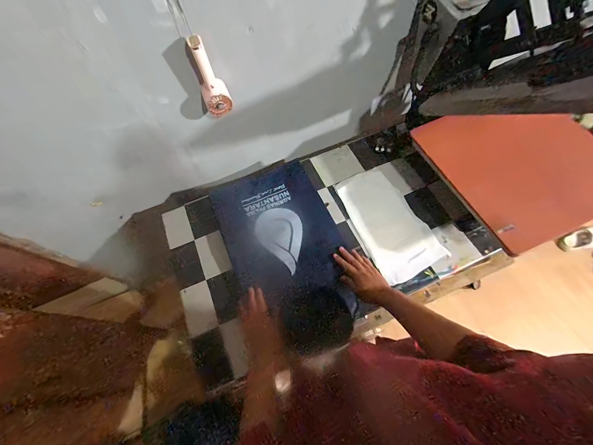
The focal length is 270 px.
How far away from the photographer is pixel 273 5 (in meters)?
0.56

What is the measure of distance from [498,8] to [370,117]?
1.453ft

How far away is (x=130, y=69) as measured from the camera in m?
0.56

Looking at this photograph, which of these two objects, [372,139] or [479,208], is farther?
[479,208]

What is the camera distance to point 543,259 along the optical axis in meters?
1.50

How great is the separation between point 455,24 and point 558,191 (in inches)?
25.48

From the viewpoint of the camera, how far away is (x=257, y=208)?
0.79m

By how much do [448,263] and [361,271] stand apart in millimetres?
253

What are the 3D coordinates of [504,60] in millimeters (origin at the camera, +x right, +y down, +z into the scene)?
(499, -388, 642)

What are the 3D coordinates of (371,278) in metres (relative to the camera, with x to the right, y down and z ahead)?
(0.180, 0.133, 0.638)

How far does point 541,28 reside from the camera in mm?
561

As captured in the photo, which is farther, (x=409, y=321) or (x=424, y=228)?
(x=424, y=228)

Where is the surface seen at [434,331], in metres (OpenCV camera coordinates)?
(0.268, 0.212, 0.521)

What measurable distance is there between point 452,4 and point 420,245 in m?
0.58

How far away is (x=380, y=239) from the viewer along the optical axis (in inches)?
29.19

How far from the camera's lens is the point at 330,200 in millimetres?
802

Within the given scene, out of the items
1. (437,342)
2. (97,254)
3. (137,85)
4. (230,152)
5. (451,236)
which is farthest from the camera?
(97,254)

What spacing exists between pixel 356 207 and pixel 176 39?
23.14 inches

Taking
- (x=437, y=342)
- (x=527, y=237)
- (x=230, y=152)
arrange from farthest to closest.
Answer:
(x=527, y=237) → (x=230, y=152) → (x=437, y=342)

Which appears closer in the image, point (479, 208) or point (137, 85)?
point (137, 85)

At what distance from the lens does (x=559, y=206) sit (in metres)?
0.89

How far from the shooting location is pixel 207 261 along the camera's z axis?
74.4 cm

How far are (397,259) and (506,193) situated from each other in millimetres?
636
